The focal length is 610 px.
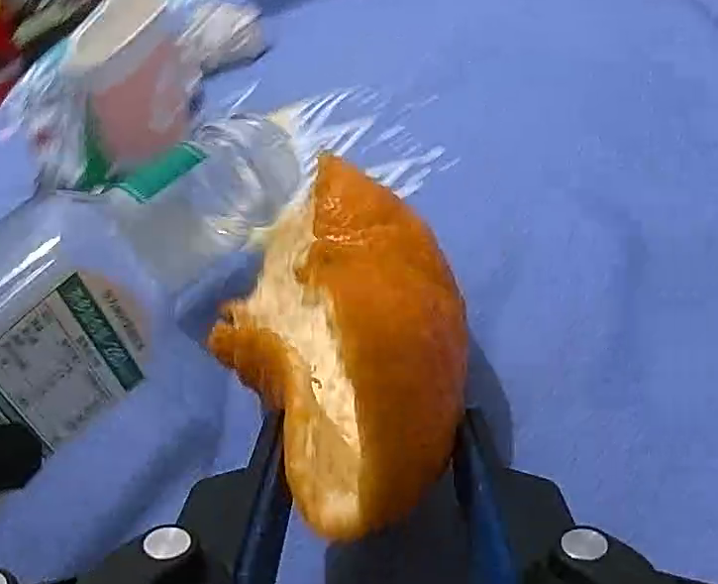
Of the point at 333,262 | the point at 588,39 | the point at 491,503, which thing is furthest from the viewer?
the point at 588,39

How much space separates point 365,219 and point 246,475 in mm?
57

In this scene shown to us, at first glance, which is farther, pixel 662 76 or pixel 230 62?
pixel 230 62

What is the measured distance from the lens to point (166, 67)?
0.962ft

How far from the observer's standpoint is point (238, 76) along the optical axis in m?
0.396

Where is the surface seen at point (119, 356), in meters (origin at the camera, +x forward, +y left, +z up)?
(0.160, 0.066, -0.018)

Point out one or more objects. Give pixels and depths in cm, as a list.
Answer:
- pink cup (137,85): 28.1 cm

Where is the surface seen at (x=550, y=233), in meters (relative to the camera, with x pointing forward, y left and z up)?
(0.188, -0.061, 0.019)

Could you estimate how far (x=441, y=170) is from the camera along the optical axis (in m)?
0.233

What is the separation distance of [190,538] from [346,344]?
4.0cm

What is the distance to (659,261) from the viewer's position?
0.166m

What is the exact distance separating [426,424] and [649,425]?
6.6 centimetres

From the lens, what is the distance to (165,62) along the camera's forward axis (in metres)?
0.291

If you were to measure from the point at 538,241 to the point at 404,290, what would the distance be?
9.2cm

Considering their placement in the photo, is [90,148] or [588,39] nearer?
[588,39]

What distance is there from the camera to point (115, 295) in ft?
0.507

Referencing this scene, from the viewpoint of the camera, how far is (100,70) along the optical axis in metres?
0.263

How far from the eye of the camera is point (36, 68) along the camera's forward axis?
76.6 centimetres
